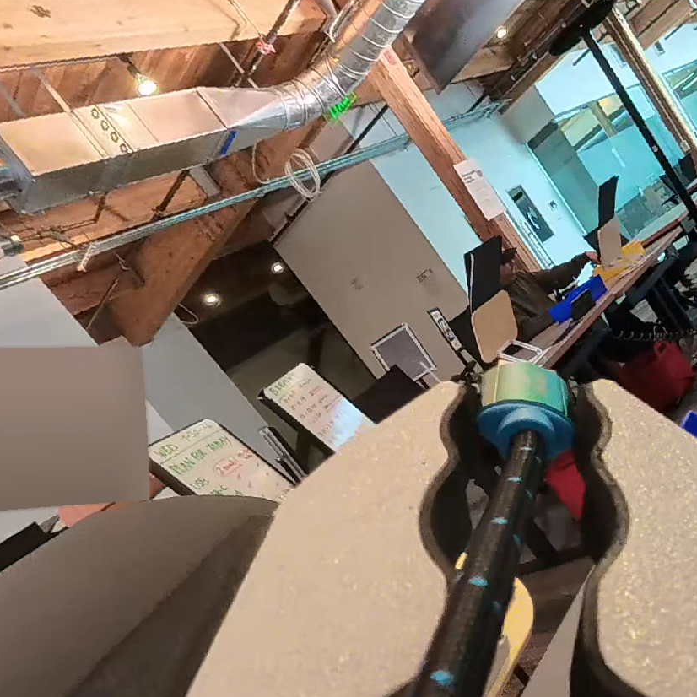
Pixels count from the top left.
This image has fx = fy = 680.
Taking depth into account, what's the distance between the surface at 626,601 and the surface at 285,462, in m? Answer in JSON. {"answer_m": 3.231}
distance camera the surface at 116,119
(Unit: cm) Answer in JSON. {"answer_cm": 394.3}
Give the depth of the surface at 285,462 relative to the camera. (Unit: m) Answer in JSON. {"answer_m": 3.247}
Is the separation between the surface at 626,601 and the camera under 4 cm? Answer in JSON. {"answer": false}
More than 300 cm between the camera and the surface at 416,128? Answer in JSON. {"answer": true}
